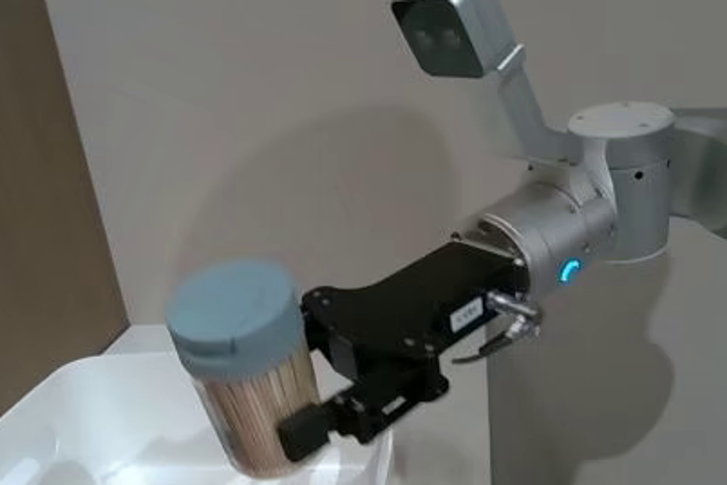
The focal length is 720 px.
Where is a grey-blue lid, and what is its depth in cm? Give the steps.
Location: (232, 315)
Endpoints: (170, 333), (296, 307)
Apparent size = sqrt((296 - 170)^2 + (333 - 307)^2) = 129 px
Physical size: about 4.8 cm
Depth = focal length * physical size / apparent size = 720 * 4.8 / 129 = 26.8 cm
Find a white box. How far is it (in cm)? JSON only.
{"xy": [107, 460], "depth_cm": 64.7}
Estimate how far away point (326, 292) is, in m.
0.35
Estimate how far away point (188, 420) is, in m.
0.64
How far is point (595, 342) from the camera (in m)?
0.91
